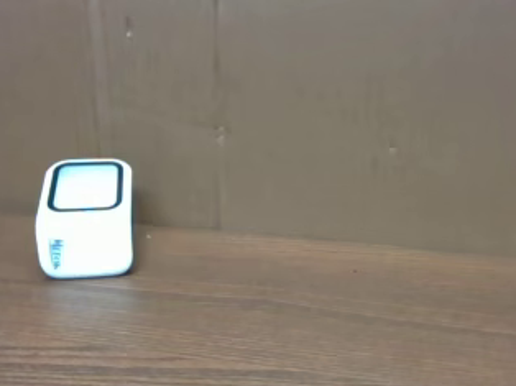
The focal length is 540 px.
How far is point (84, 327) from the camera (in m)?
0.452
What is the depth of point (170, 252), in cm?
59.3
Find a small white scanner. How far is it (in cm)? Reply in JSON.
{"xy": [84, 250], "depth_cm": 51.6}
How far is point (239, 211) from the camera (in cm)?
64.2
